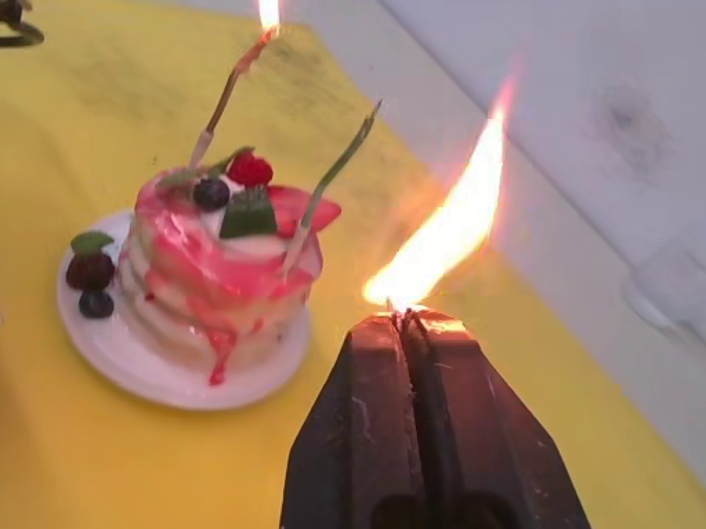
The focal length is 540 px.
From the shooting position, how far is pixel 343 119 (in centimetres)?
50.1

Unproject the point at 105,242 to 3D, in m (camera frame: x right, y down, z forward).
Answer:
(-0.119, -0.011, 0.258)

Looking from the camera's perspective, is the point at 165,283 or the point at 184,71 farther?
the point at 184,71

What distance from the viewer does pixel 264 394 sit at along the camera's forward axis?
251 mm

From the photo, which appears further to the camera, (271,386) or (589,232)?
(589,232)

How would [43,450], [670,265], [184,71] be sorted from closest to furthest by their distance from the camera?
[43,450]
[184,71]
[670,265]

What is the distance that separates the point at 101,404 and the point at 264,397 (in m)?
0.07

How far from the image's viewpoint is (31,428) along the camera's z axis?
0.663ft

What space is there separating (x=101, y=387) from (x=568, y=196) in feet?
2.01

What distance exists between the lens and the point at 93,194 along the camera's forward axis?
29.4 centimetres

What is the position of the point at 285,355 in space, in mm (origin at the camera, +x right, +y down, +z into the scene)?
(-33, 44, 262)

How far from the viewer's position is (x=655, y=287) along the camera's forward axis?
1.804ft

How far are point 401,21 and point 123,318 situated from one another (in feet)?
2.47

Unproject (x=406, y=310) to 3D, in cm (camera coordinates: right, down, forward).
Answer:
(0.9, 0.8, 9.3)

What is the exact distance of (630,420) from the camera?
1.319 ft

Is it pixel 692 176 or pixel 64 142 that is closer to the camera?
pixel 64 142

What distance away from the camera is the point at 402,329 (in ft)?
0.29

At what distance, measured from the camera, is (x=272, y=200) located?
231mm

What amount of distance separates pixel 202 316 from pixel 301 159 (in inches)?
8.98

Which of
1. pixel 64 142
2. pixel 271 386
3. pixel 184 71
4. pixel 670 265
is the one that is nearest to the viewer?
pixel 271 386

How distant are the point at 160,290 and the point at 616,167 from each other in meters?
0.59

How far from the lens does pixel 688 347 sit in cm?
55.9

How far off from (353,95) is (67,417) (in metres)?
0.42
